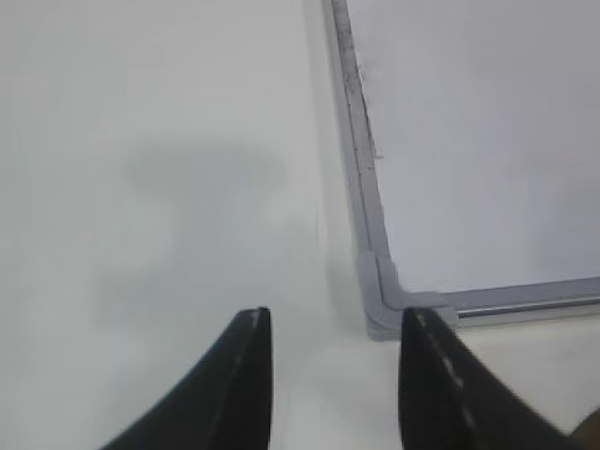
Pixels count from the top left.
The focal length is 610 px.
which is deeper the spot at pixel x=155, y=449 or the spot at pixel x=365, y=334 the spot at pixel x=365, y=334
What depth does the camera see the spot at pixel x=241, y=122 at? 408 millimetres
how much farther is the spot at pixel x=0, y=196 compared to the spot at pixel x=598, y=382 91 millimetres
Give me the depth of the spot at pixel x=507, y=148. 375 millimetres
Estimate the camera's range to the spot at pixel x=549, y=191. 357 millimetres
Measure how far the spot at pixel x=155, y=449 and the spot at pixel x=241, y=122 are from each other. 349 millimetres
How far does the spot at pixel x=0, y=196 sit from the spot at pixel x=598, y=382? 361 millimetres
